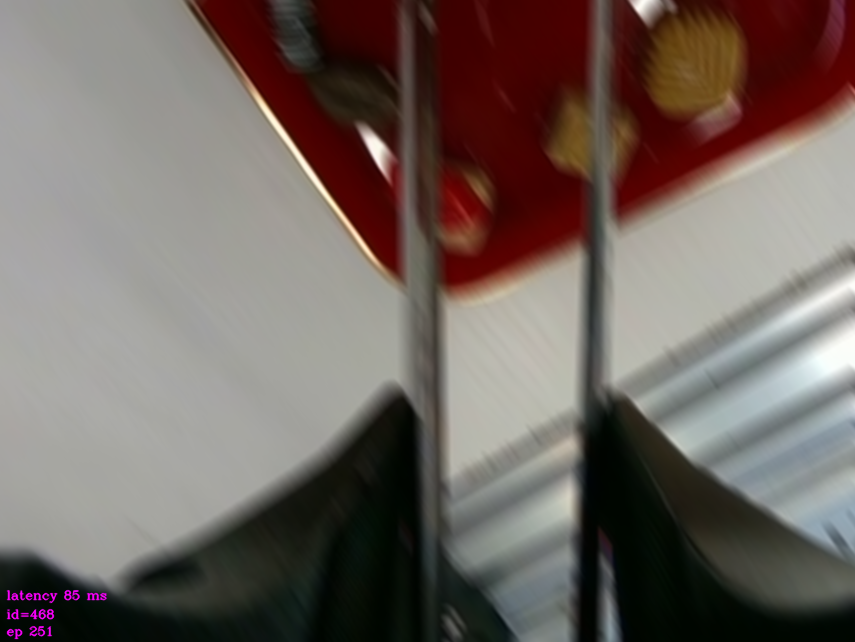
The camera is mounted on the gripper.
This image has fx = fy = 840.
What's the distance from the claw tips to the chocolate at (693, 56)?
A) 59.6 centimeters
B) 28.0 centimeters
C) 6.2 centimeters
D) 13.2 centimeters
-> D
